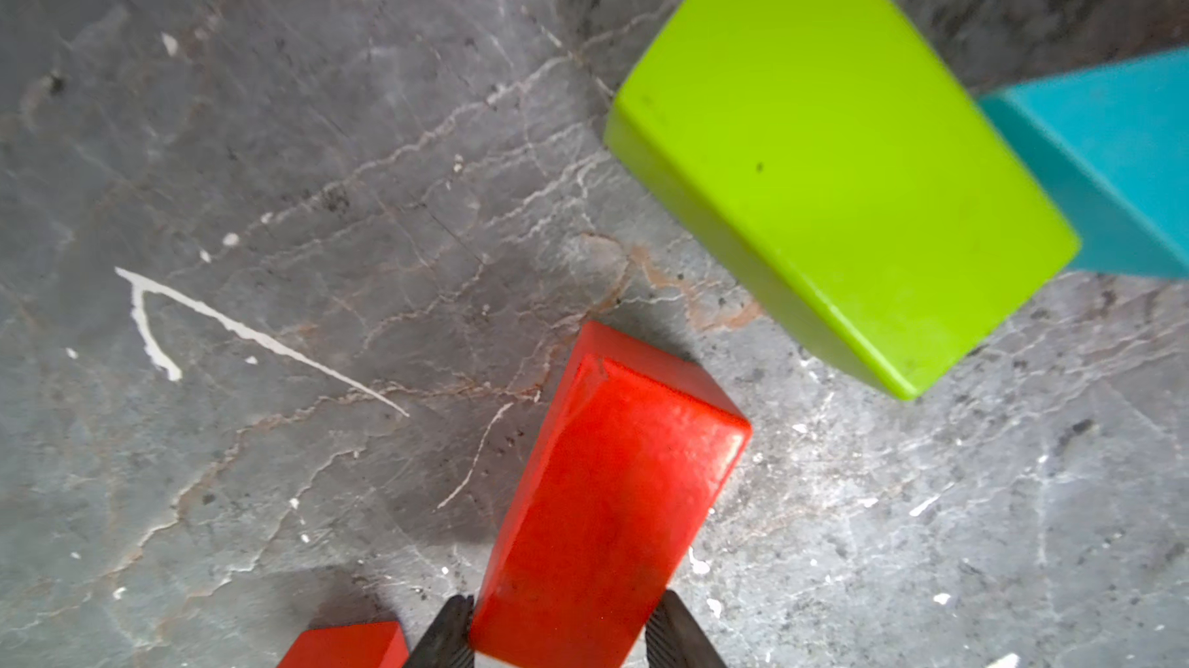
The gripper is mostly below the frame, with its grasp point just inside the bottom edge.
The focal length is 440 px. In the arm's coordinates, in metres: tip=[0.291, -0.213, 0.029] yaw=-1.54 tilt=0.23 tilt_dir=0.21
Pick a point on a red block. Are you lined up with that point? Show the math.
Red block: pixel (613, 509)
Where the gripper would land: (563, 570)
Gap right in the picture ≈ 0.010 m
Gap up in the picture ≈ 0.033 m
Picture right, in the arm's axes = (cos(yaw), sin(yaw)) = (cos(-1.54), sin(-1.54)) = (0.031, -1.000)
Picture up, in the arm's axes = (-sin(yaw), cos(yaw)) = (1.000, 0.031)
Move = gap right × picture right + gap up × picture up = 0.010 × (0.031, -1.000) + 0.033 × (1.000, 0.031) = (0.033, -0.009) m
Target = tip + move = (0.291, -0.213) + (0.033, -0.009) = (0.324, -0.222) m
Length of the move = √(0.033² + (-0.009)²) = 0.034 m
Lined up (within 0.02 m)? 0.034 ≥ 0.02, so no
